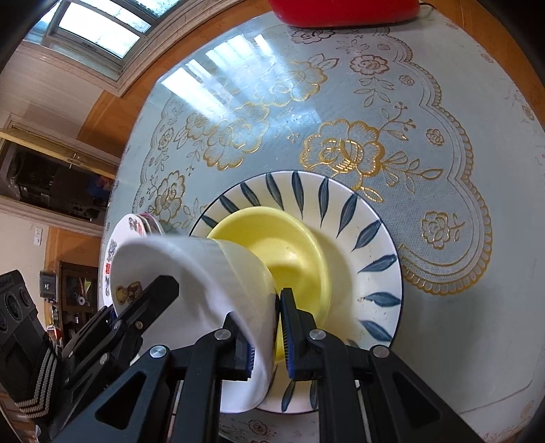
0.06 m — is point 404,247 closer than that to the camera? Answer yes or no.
No.
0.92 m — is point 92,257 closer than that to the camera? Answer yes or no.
No.
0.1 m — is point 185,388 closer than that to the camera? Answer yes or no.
Yes.
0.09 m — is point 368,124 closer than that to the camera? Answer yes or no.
No.
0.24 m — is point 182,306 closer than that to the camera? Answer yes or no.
Yes.
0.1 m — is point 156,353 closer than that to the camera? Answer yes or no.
Yes.
